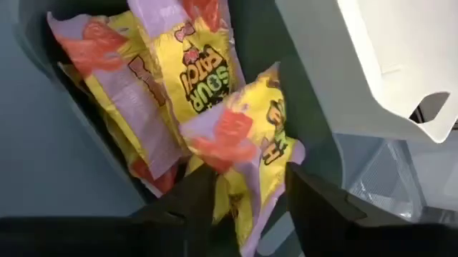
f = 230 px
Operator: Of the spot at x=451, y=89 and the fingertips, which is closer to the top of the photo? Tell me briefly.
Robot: The spot at x=451, y=89 is closer to the top edge than the fingertips.
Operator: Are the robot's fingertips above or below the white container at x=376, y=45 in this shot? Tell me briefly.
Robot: In the shot, the robot's fingertips are below the white container at x=376, y=45.
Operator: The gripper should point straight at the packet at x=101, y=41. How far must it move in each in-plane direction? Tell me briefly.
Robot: 0.06 m to the left and 0.06 m up, then it's aligned.
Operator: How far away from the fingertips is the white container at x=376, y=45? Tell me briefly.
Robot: Looks like 0.24 m.
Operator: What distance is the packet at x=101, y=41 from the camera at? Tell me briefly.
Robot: Maybe 0.09 m.
